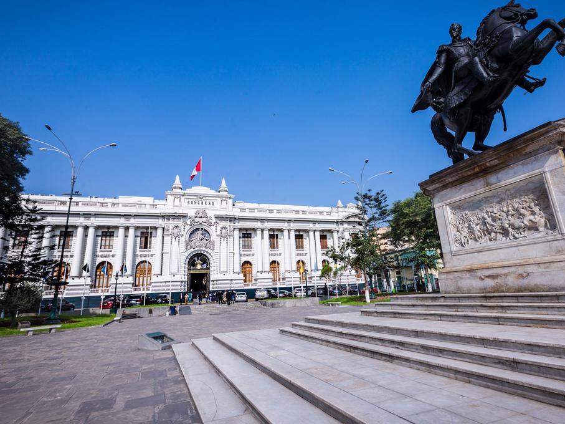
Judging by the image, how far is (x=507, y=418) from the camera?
2.23 m

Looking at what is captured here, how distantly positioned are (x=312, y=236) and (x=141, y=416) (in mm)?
42418

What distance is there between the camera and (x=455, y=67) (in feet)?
21.7

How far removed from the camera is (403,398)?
2834 mm

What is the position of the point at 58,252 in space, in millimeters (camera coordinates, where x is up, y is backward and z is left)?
(-4686, -36410, 25835)

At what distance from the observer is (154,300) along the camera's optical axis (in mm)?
34050

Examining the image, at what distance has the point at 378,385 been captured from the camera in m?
3.32

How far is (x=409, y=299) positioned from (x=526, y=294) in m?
2.53

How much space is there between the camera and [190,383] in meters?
4.78

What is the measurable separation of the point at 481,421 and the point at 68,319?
76.3ft

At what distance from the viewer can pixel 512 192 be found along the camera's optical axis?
18.2 ft

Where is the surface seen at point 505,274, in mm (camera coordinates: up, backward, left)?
(-1132, -5383, -4068)

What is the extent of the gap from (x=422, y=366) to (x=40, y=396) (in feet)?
18.3

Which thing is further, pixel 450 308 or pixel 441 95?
pixel 441 95

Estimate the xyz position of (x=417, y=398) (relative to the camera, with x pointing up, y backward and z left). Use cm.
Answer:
(-175, -281, -127)

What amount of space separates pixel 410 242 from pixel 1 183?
115 feet

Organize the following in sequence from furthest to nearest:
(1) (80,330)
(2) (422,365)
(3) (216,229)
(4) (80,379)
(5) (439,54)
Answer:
(3) (216,229) > (1) (80,330) > (5) (439,54) > (4) (80,379) > (2) (422,365)

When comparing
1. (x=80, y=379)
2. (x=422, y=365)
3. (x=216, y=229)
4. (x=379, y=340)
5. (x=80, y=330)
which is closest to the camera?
(x=422, y=365)

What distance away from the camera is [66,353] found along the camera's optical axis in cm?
851

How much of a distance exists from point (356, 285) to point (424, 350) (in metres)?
41.9

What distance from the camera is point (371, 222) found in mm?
36374

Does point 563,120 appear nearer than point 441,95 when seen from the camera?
Yes

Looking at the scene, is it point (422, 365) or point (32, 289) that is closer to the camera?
point (422, 365)
